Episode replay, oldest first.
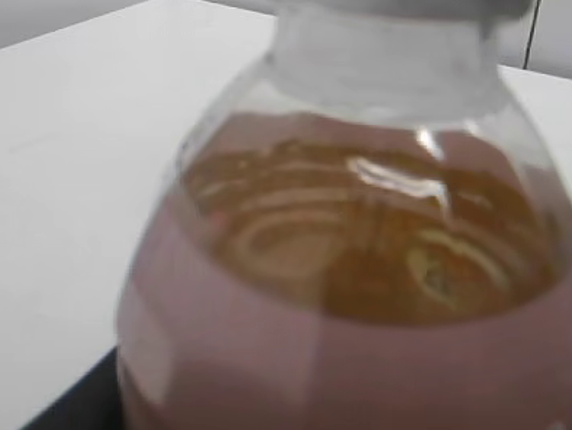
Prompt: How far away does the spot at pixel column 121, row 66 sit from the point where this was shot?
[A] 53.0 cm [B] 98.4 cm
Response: A

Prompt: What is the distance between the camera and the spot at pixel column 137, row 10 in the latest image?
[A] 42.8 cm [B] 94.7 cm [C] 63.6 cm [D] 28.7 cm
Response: C

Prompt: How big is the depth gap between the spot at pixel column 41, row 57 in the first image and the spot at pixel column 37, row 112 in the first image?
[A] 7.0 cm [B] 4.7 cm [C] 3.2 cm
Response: A

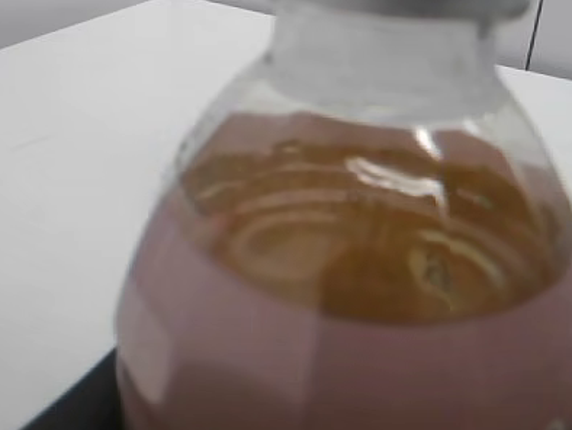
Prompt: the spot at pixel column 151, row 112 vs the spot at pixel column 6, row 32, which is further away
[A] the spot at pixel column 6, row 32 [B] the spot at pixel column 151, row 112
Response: A

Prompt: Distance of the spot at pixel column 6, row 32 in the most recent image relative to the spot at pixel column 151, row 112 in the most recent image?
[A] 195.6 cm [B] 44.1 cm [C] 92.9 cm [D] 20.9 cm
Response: D

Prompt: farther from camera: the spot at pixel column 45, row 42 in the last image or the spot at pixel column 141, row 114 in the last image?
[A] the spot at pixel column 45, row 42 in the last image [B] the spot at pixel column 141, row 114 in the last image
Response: A

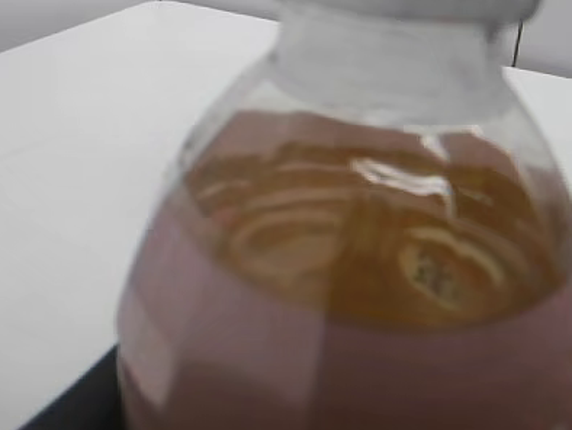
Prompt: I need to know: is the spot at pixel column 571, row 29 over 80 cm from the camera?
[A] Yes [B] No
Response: B

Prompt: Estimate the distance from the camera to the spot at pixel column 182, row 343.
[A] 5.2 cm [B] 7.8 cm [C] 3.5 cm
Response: B

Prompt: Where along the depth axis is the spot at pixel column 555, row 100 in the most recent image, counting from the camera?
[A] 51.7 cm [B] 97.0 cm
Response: A

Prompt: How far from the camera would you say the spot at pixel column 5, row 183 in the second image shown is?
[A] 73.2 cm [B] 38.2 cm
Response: B

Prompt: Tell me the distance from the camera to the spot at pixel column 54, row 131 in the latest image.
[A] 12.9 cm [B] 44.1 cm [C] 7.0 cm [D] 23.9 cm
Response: B

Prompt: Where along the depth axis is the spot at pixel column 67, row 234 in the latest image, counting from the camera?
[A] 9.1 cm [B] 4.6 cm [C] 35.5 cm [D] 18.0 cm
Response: C

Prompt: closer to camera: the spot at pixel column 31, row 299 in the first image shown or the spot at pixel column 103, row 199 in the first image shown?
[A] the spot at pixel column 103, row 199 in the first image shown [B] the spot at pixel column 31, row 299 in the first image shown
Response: B

